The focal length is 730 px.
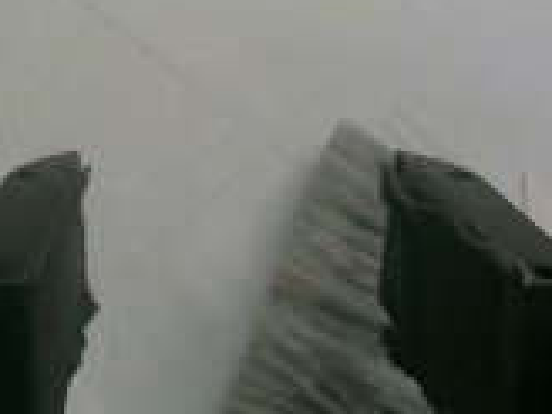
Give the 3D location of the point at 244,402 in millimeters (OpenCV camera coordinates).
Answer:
(-7, 38, 145)

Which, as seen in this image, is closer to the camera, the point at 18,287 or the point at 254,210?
the point at 18,287

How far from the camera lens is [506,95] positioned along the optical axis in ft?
0.625

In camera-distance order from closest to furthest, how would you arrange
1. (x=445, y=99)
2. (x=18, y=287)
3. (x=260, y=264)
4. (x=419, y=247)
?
(x=18, y=287)
(x=419, y=247)
(x=260, y=264)
(x=445, y=99)

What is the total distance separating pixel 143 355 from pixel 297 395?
0.032 m

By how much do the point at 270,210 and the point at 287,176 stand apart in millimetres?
10

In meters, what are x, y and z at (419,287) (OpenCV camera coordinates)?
(0.017, 0.010, 0.094)

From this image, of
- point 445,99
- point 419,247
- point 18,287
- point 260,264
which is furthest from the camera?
point 445,99

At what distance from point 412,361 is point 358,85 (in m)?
0.106

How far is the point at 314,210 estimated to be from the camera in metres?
0.169

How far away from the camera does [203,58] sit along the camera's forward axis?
0.626ft

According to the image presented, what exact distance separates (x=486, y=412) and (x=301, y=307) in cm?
7.6

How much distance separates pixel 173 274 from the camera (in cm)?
15.8

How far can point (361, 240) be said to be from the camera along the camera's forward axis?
165mm

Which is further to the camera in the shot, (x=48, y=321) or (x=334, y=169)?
(x=334, y=169)

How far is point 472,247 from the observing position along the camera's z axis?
0.271 ft

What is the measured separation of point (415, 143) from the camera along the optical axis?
0.594ft

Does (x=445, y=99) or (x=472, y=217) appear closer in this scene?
(x=472, y=217)

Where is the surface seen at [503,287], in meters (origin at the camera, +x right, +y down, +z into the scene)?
(0.022, 0.008, 0.078)

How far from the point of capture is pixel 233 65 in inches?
7.48

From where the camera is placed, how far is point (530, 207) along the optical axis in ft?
0.569
